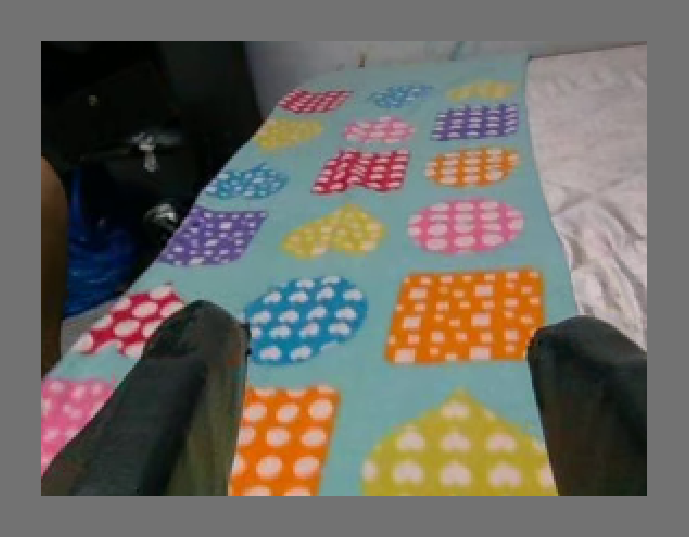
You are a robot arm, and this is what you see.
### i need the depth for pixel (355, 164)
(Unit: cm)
88.3 centimetres

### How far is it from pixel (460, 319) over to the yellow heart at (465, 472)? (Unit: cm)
17.4 centimetres

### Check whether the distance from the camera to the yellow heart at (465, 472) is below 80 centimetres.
yep

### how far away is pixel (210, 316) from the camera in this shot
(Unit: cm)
8.8 centimetres

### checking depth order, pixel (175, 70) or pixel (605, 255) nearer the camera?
pixel (605, 255)

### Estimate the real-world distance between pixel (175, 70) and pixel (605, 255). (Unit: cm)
83.2 centimetres

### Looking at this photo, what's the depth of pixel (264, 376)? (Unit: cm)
50.3 centimetres

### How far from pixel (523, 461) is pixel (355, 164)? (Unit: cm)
58.3 centimetres

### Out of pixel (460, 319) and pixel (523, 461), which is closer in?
pixel (523, 461)

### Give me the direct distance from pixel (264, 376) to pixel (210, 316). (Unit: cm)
42.7 centimetres

